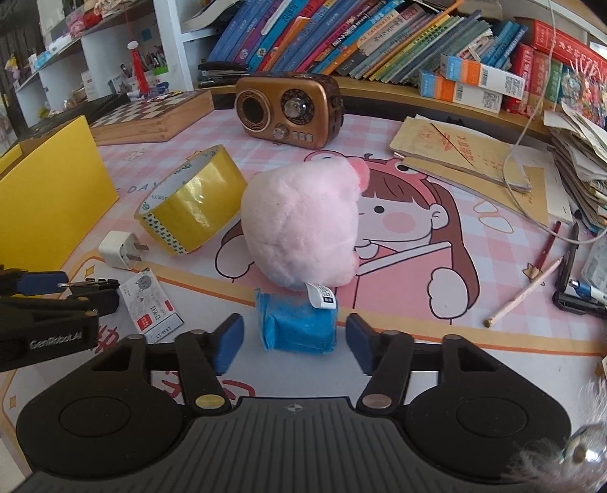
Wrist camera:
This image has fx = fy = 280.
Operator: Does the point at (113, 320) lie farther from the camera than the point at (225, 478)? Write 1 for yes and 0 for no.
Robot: 1
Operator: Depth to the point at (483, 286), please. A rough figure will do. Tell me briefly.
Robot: Looks like 18 centimetres.
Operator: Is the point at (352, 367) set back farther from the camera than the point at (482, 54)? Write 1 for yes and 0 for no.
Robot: 0
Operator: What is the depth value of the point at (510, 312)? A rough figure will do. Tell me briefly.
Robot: I'd say 16 centimetres.
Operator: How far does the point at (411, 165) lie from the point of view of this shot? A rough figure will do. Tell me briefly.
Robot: 28 centimetres.
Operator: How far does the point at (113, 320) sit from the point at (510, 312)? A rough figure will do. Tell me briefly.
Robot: Just about 30 centimetres.
